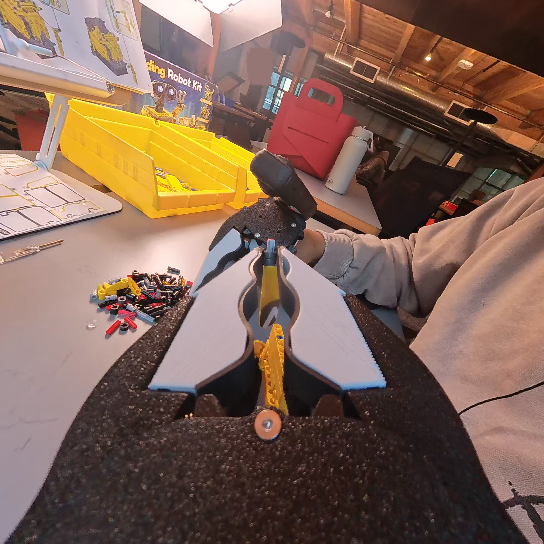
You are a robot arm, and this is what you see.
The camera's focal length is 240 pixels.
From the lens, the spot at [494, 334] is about 231 millimeters away.
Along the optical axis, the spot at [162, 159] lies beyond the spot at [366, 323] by 516 millimeters.
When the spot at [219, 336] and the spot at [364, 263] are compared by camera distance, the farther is the spot at [364, 263].
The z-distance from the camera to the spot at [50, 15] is 257 millimeters.
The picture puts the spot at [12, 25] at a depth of 231 millimeters.
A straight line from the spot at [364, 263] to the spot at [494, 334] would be 180 millimeters long.
